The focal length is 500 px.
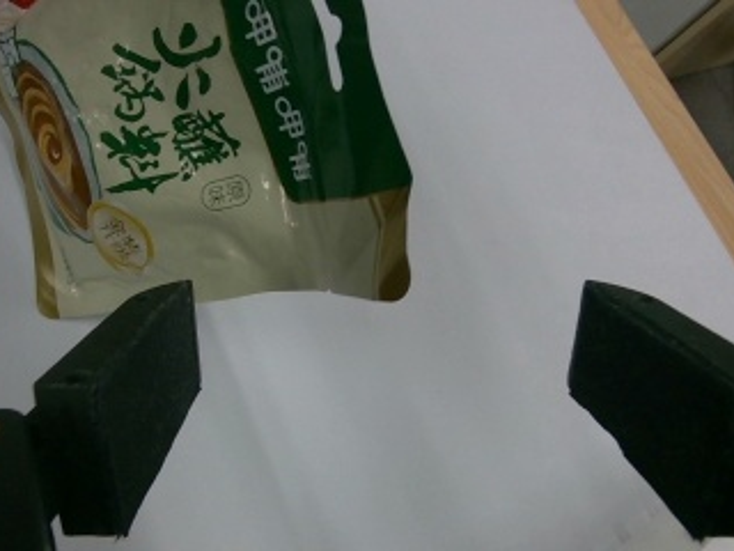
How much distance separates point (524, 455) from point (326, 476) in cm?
10.5

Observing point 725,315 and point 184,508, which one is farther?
point 725,315

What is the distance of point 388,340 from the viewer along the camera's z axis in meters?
0.26

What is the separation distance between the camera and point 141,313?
7.8 cm

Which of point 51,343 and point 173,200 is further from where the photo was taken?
point 51,343

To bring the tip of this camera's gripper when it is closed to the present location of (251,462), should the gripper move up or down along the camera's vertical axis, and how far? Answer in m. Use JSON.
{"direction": "down", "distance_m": 0.075}

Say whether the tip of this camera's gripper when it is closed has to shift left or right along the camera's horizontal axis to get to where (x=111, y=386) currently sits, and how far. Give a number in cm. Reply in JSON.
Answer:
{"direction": "left", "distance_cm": 3.7}

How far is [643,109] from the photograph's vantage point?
0.42 metres

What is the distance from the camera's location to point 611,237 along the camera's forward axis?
1.090 feet

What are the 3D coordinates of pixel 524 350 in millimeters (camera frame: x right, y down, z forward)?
(86, 41, 280)

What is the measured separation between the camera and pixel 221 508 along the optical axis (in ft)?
0.67

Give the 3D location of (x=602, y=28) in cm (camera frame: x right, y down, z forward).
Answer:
(20.4, -21.5, 44.1)

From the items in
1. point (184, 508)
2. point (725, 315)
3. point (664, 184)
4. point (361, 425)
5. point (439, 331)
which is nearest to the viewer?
point (184, 508)

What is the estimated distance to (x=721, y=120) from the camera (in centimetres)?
149.6

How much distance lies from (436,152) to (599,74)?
6.89 inches

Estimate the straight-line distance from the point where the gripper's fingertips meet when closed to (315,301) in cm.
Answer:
13.9

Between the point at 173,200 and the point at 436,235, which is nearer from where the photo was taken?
the point at 173,200

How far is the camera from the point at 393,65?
12.58 inches

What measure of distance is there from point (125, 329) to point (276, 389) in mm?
160

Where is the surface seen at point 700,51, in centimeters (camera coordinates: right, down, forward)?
(89.2, -60.0, 137.0)

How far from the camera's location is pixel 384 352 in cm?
25.2

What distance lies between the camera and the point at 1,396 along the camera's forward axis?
19.0 cm

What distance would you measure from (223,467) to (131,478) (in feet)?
0.50

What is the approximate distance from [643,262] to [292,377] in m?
0.24

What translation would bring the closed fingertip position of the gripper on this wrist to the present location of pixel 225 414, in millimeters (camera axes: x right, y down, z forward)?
(-66, 55, 104)

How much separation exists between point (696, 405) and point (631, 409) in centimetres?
1.4

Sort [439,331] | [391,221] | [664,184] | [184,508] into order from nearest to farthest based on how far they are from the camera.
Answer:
[391,221] → [184,508] → [439,331] → [664,184]
